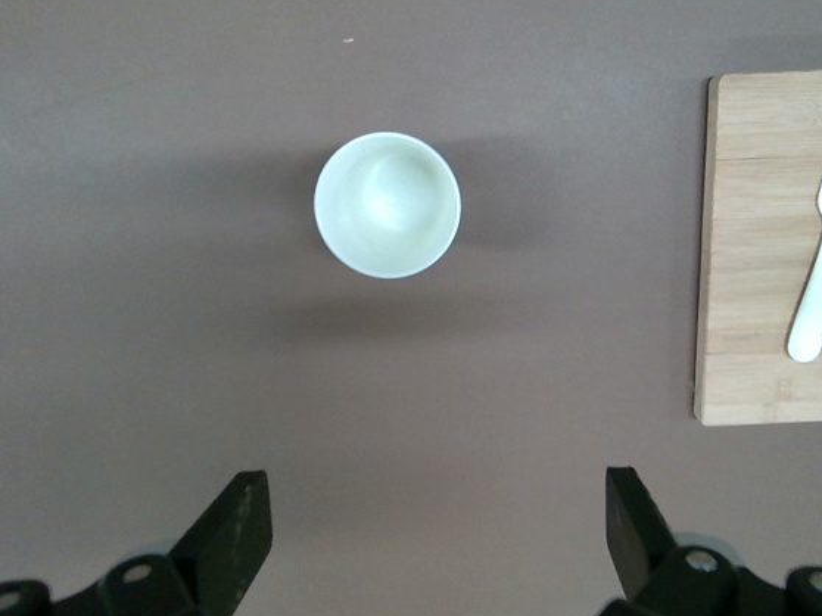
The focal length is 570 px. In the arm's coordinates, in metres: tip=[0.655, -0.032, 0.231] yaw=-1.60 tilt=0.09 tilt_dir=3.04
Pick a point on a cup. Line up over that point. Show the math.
Cup: at (388, 201)
Where the gripper would land: (457, 287)
Gap right in the picture ≈ -0.044 m
Gap up in the picture ≈ 0.060 m
Picture right, in the arm's axes = (cos(yaw), sin(yaw)) = (cos(-1.60), sin(-1.60)) = (-0.029, -1.000)
Picture up, in the arm's axes = (-sin(yaw), cos(yaw)) = (1.000, -0.029)
Move = gap right × picture right + gap up × picture up = -0.044 × (-0.029, -1.000) + 0.060 × (1.000, -0.029) = (0.061, 0.042) m
Target = tip + move = (0.655, -0.032) + (0.061, 0.042) = (0.716, 0.010) m
Length of the move = √(0.061² + 0.042²) = 0.074 m
Lined up before moving (within 0.02 m)? 0.074 ≥ 0.02, so no
